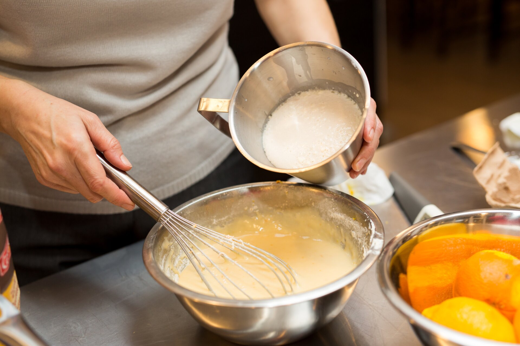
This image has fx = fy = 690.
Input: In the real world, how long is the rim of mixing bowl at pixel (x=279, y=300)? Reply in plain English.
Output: Roughly 8.7 in at its longest.
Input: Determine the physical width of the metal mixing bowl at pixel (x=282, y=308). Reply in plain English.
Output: It measures about 8.7 in.
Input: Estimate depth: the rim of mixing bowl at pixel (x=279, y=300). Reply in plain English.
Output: About 24.4 in from the camera.
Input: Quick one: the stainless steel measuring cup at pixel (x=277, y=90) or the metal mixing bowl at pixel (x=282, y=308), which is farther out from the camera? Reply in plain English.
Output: Probably the stainless steel measuring cup.
